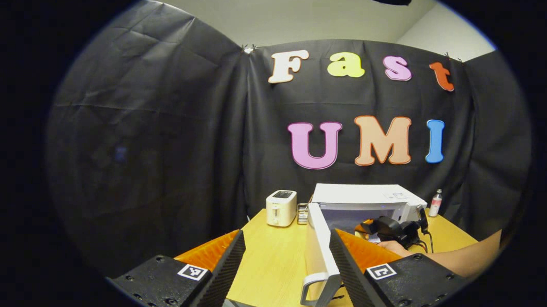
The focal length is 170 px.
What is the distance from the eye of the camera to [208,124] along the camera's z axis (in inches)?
30.97

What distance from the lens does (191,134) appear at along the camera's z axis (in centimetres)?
69.6

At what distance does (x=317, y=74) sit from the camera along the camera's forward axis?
887mm

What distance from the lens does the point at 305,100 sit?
92.1 centimetres

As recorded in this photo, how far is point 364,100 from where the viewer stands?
2.580 ft

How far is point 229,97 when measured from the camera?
93.7 cm

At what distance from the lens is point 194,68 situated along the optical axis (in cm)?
67.0

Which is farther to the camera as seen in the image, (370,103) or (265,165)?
(265,165)

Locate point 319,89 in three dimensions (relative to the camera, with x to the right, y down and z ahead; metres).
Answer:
(0.265, -0.434, 0.885)

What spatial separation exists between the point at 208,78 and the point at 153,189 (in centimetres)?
67.4

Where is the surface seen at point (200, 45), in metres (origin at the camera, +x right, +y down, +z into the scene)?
(-0.425, -0.682, 0.665)

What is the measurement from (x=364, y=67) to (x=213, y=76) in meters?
0.90

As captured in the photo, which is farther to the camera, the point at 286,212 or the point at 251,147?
the point at 251,147

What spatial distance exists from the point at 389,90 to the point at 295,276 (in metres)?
1.10

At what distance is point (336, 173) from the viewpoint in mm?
855

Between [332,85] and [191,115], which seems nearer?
[191,115]

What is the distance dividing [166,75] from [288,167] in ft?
2.81

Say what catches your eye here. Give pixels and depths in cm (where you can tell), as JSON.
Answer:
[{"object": "yellow table", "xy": [273, 258], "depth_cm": 46.9}, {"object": "small metal rack", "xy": [302, 213], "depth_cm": 75.7}, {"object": "white microwave", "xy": [366, 199], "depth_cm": 46.1}, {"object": "handle", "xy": [314, 291]}, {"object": "white toaster", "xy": [281, 207], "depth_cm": 70.5}, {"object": "small bottle", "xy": [436, 203]}]
